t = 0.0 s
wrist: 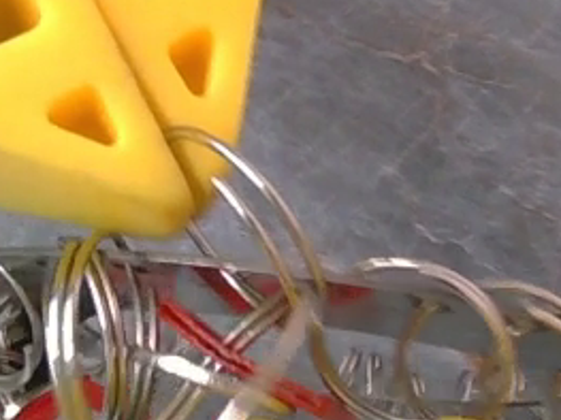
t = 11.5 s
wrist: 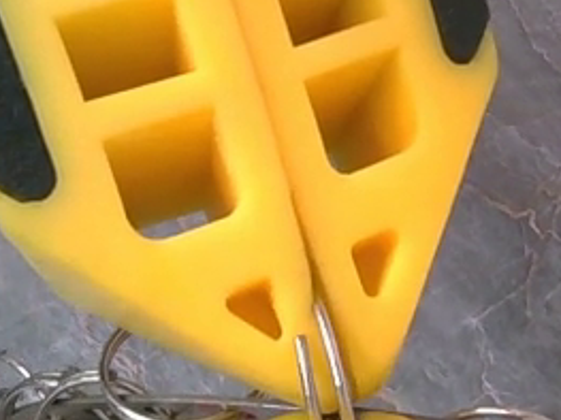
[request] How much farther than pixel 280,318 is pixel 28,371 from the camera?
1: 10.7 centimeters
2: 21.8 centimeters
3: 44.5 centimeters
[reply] 2: 21.8 centimeters
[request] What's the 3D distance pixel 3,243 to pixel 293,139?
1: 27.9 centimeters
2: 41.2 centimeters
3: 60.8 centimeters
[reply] 1: 27.9 centimeters
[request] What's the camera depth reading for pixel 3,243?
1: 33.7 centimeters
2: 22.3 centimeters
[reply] 1: 33.7 centimeters
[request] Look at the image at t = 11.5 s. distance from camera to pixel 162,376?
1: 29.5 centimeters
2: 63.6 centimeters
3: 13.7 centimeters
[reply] 1: 29.5 centimeters
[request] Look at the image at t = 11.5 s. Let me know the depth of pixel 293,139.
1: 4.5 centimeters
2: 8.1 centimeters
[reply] 2: 8.1 centimeters
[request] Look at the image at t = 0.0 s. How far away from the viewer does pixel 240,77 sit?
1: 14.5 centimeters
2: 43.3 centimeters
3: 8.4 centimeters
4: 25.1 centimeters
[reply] 3: 8.4 centimeters
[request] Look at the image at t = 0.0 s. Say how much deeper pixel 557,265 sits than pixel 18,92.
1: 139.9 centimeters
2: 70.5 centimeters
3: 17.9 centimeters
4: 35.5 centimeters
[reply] 3: 17.9 centimeters
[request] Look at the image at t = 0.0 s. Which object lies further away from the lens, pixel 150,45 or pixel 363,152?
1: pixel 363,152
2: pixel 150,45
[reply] 1: pixel 363,152
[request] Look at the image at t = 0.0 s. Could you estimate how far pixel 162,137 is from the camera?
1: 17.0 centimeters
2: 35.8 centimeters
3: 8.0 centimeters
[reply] 3: 8.0 centimeters
